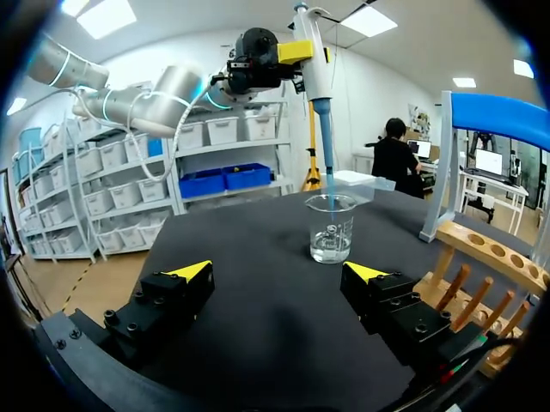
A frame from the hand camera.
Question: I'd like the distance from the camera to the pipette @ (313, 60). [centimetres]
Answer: 15 centimeters

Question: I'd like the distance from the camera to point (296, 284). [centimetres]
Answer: 20 centimeters

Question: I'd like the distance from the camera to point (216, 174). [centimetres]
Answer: 186 centimeters

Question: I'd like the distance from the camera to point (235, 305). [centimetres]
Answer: 17 centimeters

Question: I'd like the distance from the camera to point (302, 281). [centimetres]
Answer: 21 centimeters

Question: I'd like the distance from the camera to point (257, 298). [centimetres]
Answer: 18 centimeters

